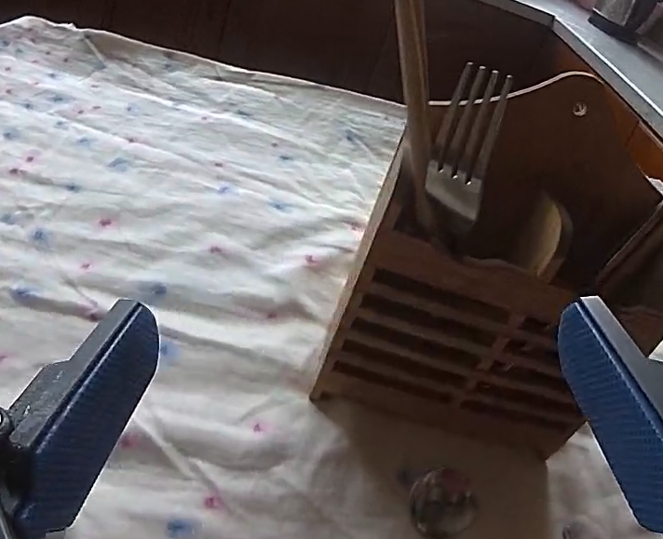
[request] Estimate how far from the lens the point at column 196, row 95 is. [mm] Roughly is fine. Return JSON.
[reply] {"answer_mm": 475}
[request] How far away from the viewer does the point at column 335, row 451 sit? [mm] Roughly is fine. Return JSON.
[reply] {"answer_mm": 272}
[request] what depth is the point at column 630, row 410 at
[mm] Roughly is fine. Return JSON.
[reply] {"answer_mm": 82}
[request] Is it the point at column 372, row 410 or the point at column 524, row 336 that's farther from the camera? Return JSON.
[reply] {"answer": "point at column 372, row 410"}
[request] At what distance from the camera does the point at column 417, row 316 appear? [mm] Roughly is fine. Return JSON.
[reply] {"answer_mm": 248}
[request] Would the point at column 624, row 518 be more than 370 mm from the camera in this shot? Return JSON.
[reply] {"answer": false}
